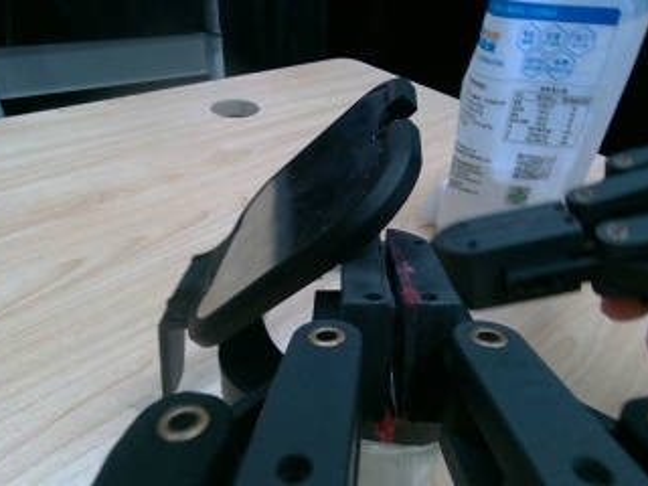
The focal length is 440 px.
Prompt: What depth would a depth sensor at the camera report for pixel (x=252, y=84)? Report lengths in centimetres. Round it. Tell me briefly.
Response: 52 centimeters, roughly.

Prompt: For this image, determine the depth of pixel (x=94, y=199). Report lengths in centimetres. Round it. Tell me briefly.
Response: Approximately 31 centimeters.

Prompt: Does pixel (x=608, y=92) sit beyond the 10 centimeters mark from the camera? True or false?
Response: True.

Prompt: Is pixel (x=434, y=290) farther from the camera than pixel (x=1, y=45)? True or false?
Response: False.

